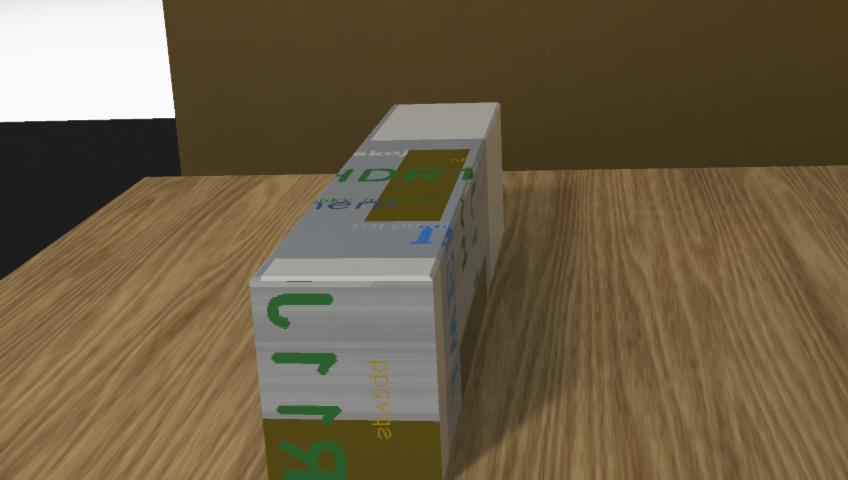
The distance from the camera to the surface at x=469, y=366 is 30 cm.
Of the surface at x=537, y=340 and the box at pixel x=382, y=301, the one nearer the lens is the box at pixel x=382, y=301.
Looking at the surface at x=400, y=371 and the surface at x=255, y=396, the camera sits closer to the surface at x=400, y=371.
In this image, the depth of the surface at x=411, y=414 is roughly 25 cm.
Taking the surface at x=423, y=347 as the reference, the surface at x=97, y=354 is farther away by 9 cm.
